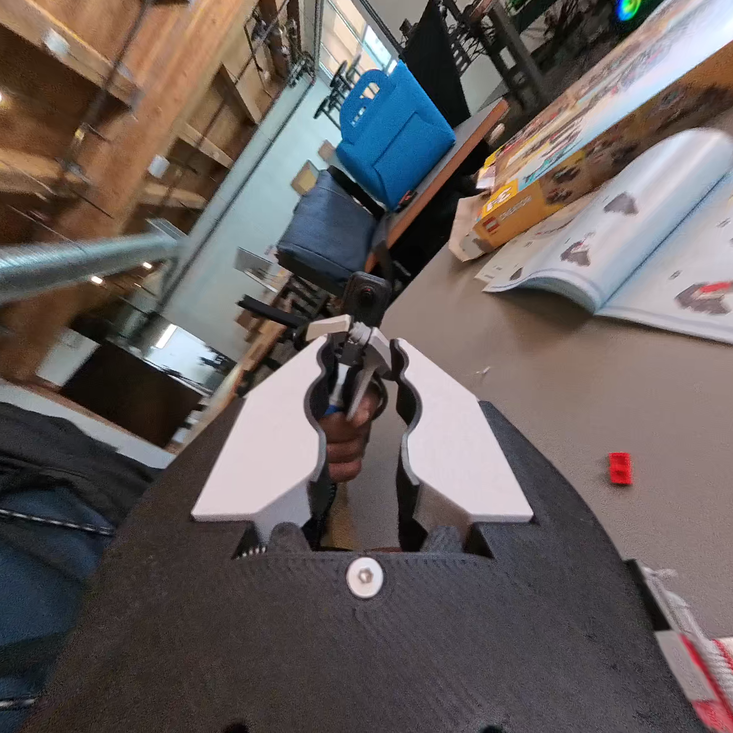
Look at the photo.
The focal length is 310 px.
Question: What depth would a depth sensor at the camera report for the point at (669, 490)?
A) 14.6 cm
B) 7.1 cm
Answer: A) 14.6 cm

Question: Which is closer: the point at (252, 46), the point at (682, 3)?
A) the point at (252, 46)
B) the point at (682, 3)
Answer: B) the point at (682, 3)

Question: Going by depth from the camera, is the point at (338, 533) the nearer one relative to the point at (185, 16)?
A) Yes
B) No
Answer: A) Yes

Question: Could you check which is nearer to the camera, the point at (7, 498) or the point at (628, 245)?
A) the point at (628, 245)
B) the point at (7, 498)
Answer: A) the point at (628, 245)

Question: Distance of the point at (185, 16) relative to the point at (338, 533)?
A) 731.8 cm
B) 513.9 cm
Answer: B) 513.9 cm

